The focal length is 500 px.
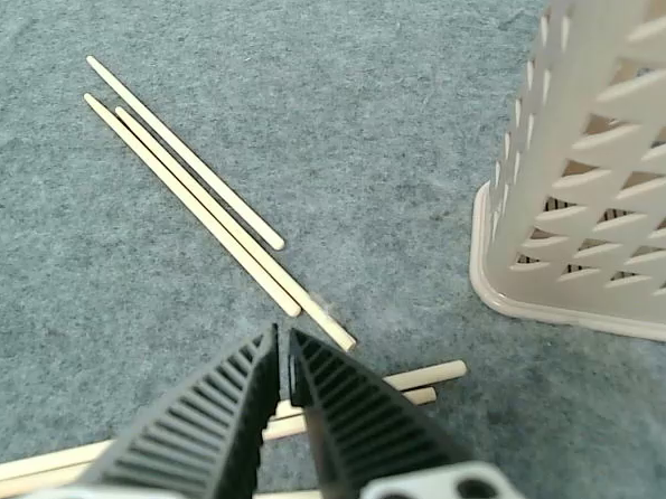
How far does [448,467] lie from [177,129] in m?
0.223

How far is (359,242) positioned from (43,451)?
0.138 m

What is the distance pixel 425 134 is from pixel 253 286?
0.113 meters

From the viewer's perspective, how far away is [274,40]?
29.5cm

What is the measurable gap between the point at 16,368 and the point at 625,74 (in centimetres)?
21.4

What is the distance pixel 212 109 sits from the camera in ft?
0.863

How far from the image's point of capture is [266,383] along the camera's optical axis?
0.378 ft

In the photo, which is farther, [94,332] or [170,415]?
[94,332]

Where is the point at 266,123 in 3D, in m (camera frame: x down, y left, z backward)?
(-0.064, 0.033, -0.255)

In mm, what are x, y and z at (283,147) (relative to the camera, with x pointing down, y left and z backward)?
(-50, 24, -246)

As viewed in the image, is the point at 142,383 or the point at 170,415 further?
the point at 142,383

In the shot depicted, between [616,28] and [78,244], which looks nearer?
[616,28]

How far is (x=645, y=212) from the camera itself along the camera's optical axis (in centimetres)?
13.4

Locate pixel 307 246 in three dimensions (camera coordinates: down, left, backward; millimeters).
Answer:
(-1, 11, -213)

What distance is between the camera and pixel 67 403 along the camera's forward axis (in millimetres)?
181

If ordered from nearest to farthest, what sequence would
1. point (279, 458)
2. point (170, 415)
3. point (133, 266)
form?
point (170, 415), point (279, 458), point (133, 266)

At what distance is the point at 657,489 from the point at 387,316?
101 millimetres

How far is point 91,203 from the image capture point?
23.0 cm

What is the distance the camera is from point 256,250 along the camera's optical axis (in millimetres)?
210

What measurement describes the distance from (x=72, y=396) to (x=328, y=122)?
0.541ft

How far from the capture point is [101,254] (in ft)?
0.704

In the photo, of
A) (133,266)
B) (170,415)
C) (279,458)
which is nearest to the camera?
(170,415)

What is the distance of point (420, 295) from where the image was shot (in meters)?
0.198
